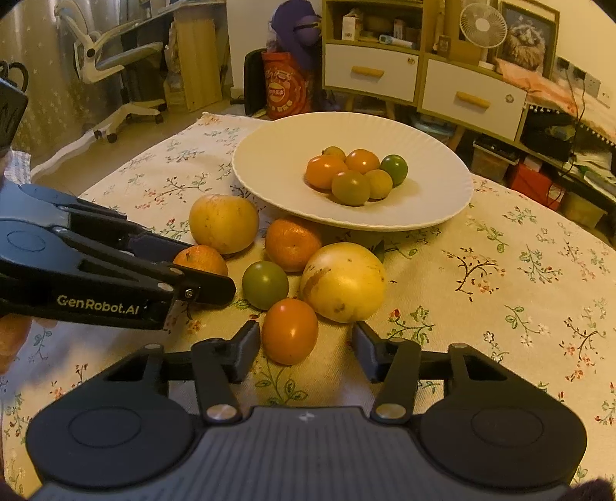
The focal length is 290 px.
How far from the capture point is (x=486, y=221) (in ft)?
0.754

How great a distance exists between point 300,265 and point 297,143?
0.159m

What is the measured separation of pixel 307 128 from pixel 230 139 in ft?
0.379

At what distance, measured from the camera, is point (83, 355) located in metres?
0.142

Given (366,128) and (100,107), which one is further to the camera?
(100,107)

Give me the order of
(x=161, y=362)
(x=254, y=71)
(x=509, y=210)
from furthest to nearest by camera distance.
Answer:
(x=254, y=71), (x=509, y=210), (x=161, y=362)

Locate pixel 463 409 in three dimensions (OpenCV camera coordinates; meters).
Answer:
(0.036, 0.034, 0.052)

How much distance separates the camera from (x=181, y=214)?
0.791 feet

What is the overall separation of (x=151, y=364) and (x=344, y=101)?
1197mm

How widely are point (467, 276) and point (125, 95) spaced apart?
2.033 meters

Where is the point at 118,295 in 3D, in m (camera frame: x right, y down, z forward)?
(-0.070, 0.012, 0.089)

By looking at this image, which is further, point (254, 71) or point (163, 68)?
point (163, 68)

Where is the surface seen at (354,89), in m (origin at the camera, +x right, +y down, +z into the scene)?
(0.186, -0.654, 0.939)

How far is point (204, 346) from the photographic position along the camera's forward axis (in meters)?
0.092

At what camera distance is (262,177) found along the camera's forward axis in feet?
0.720

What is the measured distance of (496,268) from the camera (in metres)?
0.186

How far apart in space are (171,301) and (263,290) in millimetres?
63

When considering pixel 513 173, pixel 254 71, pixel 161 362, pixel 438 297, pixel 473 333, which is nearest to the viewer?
pixel 161 362

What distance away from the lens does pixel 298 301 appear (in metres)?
0.152

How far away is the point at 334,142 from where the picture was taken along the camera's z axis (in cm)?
29.0

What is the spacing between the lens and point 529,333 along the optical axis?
0.146 m

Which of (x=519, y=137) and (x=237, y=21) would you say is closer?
(x=519, y=137)

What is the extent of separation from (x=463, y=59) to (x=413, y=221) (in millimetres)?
931
